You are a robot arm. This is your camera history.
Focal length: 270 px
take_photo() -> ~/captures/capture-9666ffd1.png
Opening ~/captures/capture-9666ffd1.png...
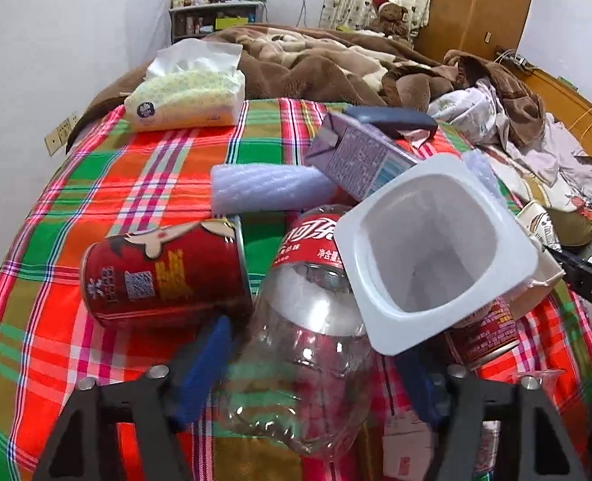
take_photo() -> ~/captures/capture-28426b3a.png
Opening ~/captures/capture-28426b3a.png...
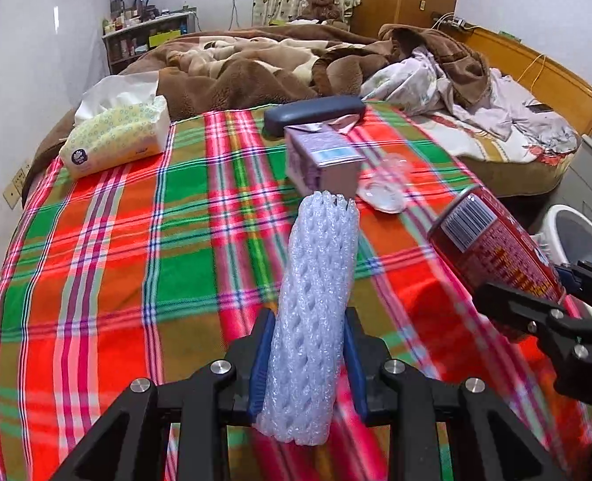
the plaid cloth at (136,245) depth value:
7.6 in.
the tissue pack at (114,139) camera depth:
9.4 in.
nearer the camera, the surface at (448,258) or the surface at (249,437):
The surface at (249,437).
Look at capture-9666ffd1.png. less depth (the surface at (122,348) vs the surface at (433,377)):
The surface at (433,377).
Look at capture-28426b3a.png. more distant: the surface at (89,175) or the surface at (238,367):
The surface at (89,175).
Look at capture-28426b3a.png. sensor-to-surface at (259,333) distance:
3.8 in.
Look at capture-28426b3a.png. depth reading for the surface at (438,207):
9.4 in.
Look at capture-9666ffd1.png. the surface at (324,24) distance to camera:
71.3 in.
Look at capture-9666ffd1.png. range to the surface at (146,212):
7.4 in.
